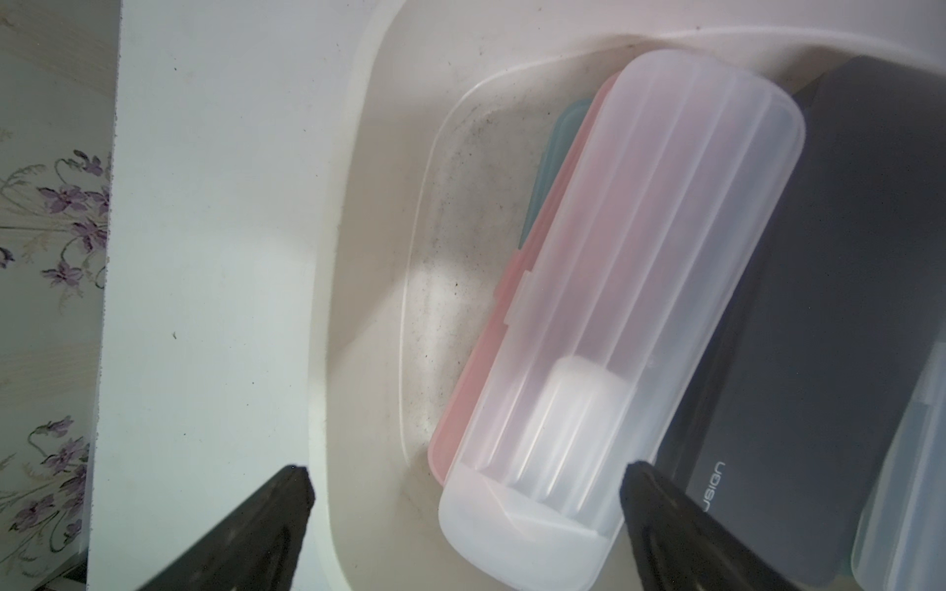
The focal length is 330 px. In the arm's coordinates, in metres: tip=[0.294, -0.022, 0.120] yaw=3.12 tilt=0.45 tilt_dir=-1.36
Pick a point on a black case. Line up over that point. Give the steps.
Black case: at (818, 307)
Where the gripper would land: (482, 411)
Offset right in the picture: about 0.138 m
Offset up in the picture: about 0.042 m
Picture right, in the arm's axes = (cos(yaw), sin(yaw)) = (cos(3.12), sin(3.12)) = (-1.000, 0.022)
Picture up, in the arm's axes = (-sin(yaw), cos(yaw)) = (-0.022, -1.000)
Move = offset right * picture right + offset up * picture up = 0.138 * (-1.000, 0.022) + 0.042 * (-0.022, -1.000) = (-0.139, -0.039) m
Target = tip + move = (0.294, -0.022) + (-0.139, -0.039) = (0.155, -0.061) m
Distance to move = sqrt((-0.139)^2 + (-0.039)^2) = 0.144 m
Lined up already (within 0.02 m)? 0.144 >= 0.02, so no
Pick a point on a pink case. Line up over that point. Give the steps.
Pink case: at (461, 422)
Where the gripper would land: (482, 411)
Offset right in the picture: about -0.010 m
Offset up in the picture: about -0.007 m
Picture right, in the arm's axes = (cos(yaw), sin(yaw)) = (cos(3.12), sin(3.12)) = (-1.000, 0.022)
Picture up, in the arm's axes = (-sin(yaw), cos(yaw)) = (-0.022, -1.000)
Move = offset right * picture right + offset up * picture up = -0.010 * (-1.000, 0.022) + (-0.007) * (-0.022, -1.000) = (0.010, 0.007) m
Target = tip + move = (0.294, -0.022) + (0.010, 0.007) = (0.304, -0.015) m
Distance to move = sqrt(0.010^2 + 0.007^2) = 0.012 m
Lined up already (within 0.02 m)? 0.012 < 0.02, so yes
